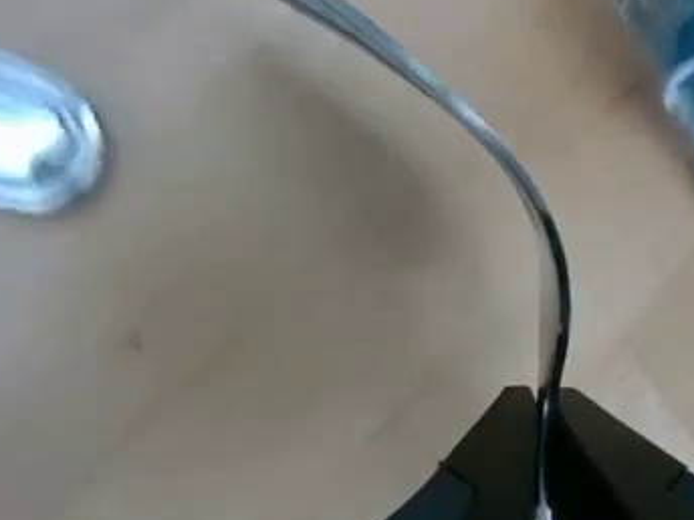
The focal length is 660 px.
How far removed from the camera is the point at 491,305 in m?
0.120

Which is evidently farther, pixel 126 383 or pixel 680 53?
pixel 680 53

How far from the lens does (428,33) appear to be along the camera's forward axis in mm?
119

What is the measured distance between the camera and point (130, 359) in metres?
0.105

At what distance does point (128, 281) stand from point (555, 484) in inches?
2.74

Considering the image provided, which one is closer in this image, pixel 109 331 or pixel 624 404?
pixel 109 331

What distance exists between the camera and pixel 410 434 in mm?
115

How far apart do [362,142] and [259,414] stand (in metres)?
0.049

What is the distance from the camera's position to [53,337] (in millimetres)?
103

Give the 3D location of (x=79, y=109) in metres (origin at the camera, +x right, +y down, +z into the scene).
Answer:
(-0.038, -0.021, 0.103)

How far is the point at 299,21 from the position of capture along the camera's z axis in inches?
4.48

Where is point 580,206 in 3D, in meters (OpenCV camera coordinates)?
(0.046, -0.011, 0.125)

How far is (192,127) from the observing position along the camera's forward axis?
0.109 m

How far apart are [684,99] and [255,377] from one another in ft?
0.331

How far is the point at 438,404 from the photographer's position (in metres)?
0.117

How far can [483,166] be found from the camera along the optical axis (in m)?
0.121

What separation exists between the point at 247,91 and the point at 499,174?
1.84 inches

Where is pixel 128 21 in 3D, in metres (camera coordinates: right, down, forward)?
(-0.032, -0.036, 0.108)

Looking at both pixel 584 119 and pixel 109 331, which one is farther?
pixel 584 119

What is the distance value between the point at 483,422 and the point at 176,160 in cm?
6.2
